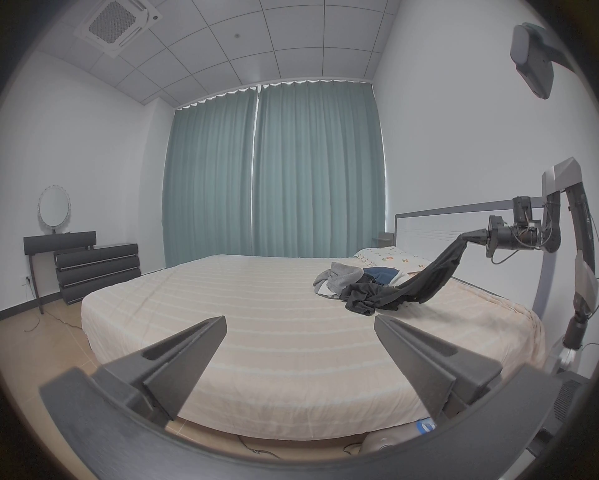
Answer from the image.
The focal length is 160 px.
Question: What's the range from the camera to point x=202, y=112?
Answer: 1.954 meters.

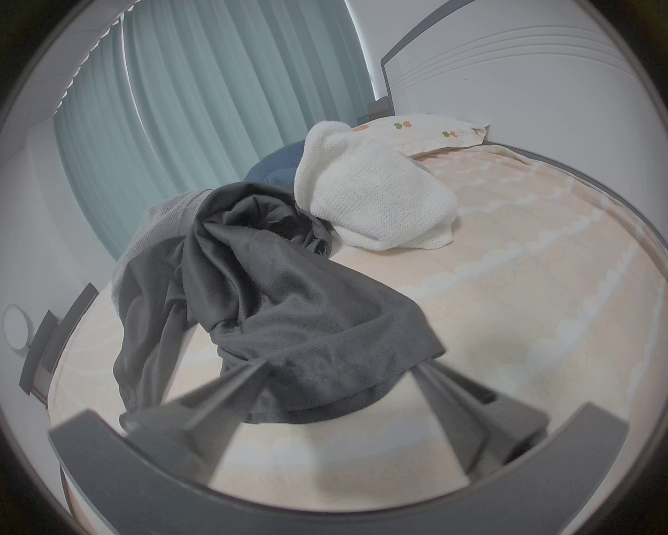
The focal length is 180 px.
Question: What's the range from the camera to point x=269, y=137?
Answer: 1.041 meters.

